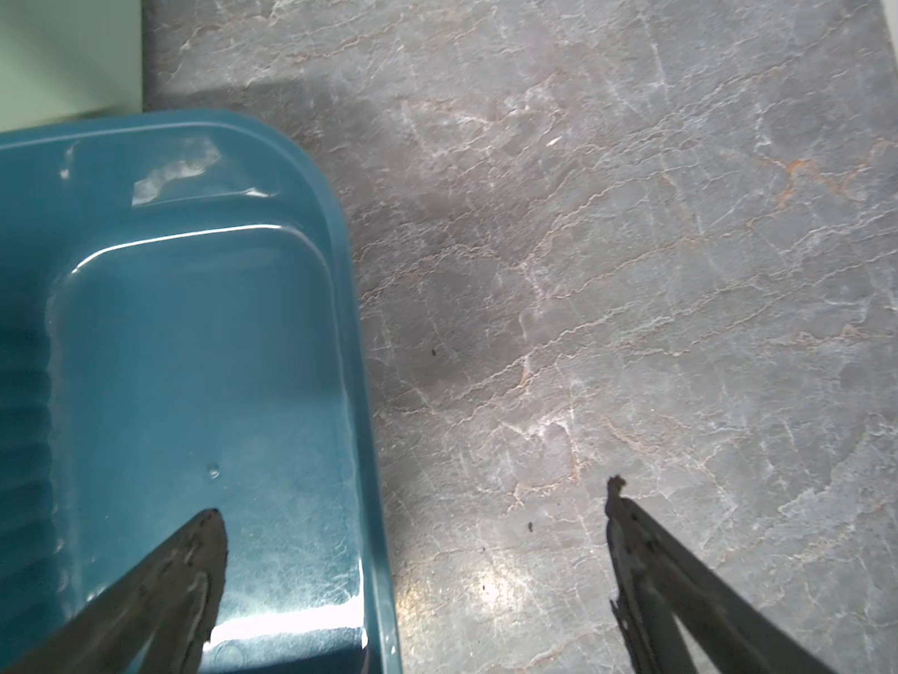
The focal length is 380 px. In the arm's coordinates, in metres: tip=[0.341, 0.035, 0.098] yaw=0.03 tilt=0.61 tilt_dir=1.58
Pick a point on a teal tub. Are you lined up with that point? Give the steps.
Teal tub: pixel (173, 351)
Spot straight below the gripper: (411, 469)
Offset right in the image ≈ -0.116 m
Offset up in the image ≈ 0.051 m
Image right, in the arm's axes = (cos(yaw), sin(yaw)) = (cos(0.03), sin(0.03)) = (1.000, 0.030)
Image up, in the arm's axes = (-sin(yaw), cos(yaw)) = (-0.030, 1.000)
Move = offset right × image right + offset up × image up = -0.116 × (1.000, 0.030) + 0.051 × (-0.030, 1.000) = (-0.118, 0.048) m
Goal = tip + move = (0.341, 0.035) + (-0.118, 0.048) = (0.223, 0.083) m
Length of the move = √((-0.118)² + 0.048²) = 0.127 m
Lined up (within 0.02 m)? 0.127 ≥ 0.02, so no
